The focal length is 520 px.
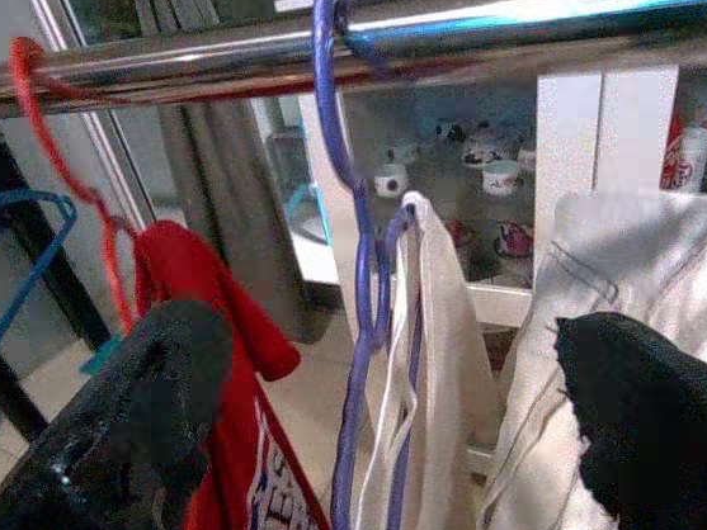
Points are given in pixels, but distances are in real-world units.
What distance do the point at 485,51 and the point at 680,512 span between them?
9.7 centimetres

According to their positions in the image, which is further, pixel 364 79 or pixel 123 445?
pixel 364 79

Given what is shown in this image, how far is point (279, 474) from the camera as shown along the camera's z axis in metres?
0.380

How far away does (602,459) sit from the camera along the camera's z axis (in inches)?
3.41

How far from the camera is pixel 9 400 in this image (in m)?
0.426

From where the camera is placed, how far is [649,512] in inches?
2.95

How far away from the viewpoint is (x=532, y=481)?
0.234 metres

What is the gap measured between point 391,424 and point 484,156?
63.7 centimetres

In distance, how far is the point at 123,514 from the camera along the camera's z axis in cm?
6.5

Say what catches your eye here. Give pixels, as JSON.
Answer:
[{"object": "purple hanger", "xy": [364, 230]}]

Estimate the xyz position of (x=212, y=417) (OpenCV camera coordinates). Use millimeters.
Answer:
(-24, 26, 88)

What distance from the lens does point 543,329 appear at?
256mm

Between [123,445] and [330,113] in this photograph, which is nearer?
[123,445]

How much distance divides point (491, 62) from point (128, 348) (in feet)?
0.321

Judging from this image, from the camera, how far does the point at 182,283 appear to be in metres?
0.298

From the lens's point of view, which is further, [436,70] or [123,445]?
[436,70]

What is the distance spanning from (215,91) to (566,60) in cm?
9.6

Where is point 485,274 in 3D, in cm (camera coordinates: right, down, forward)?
(21.7, 1.6, 85.1)
